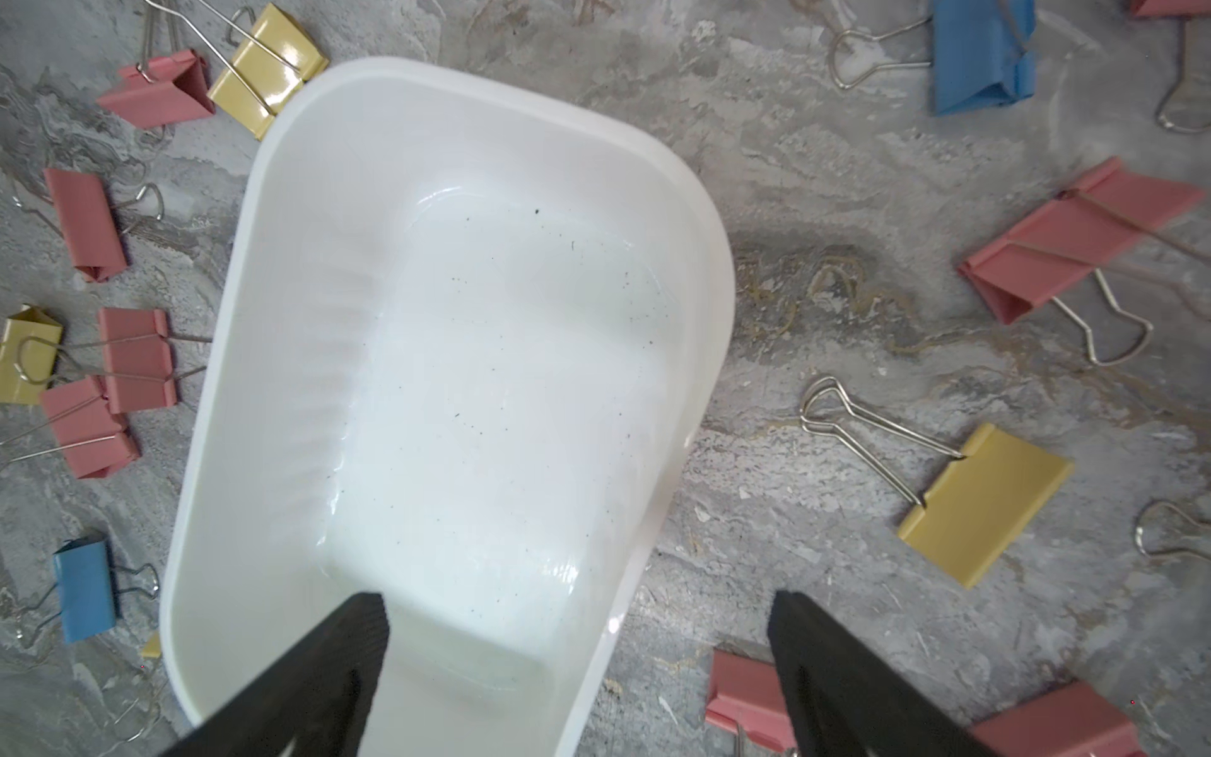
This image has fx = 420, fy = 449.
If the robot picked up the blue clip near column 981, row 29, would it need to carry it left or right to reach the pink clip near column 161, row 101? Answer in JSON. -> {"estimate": "left"}
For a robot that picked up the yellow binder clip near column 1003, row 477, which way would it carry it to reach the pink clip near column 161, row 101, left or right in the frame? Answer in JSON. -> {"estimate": "left"}
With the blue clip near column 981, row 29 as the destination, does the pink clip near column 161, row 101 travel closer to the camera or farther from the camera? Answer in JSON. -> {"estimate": "closer"}
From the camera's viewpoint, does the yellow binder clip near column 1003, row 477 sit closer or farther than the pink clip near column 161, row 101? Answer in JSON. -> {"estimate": "closer"}
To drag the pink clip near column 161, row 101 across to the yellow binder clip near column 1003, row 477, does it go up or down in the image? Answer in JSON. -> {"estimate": "down"}
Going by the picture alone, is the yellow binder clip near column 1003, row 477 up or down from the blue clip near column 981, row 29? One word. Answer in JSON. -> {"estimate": "down"}
